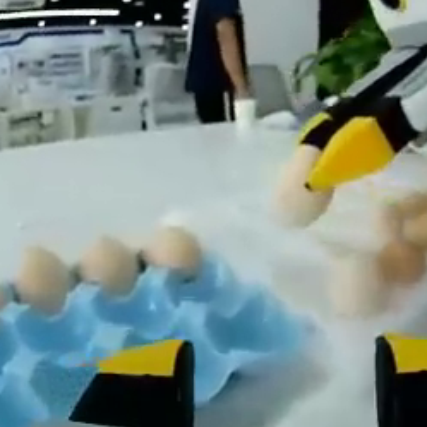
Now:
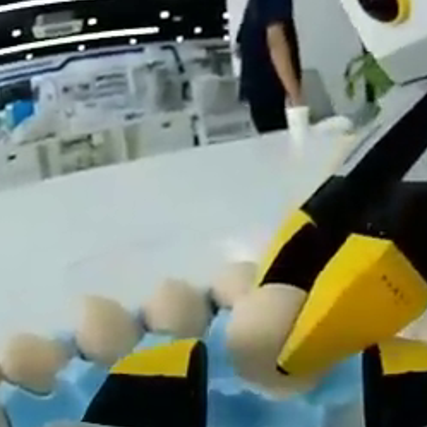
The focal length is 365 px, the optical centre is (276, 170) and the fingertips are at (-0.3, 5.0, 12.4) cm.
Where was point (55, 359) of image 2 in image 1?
out of view
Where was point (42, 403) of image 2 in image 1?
out of view
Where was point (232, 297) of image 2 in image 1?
[158, 257]
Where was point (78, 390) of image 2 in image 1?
[15, 331]
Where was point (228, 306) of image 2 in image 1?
[154, 263]
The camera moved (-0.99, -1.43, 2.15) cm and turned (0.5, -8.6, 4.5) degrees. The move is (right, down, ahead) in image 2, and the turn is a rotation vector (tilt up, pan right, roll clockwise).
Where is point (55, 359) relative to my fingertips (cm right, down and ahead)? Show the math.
Same point in image 1: out of view, so can't triangulate
Depth ≈ 15.5 cm
Right of the camera ≈ -12.2 cm
Down from the camera ≈ 10.5 cm
From the fingertips = (right, down, depth) − fingertips = (-12.2, 10.5, 15.5) − (-0.3, 5.0, 12.4) = (-11.9, 5.5, 3.1) cm
Between the fingers? no
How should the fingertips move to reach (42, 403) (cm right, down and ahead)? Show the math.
Same point in image 1: out of view, so can't triangulate
Depth ≈ 13.2 cm
Right of the camera ≈ -12.3 cm
Down from the camera ≈ 12.3 cm
From the fingertips = (right, down, depth) − fingertips = (-12.3, 12.3, 13.2) − (-0.3, 5.0, 12.4) = (-12.0, 7.3, 0.8) cm
Between the fingers? no
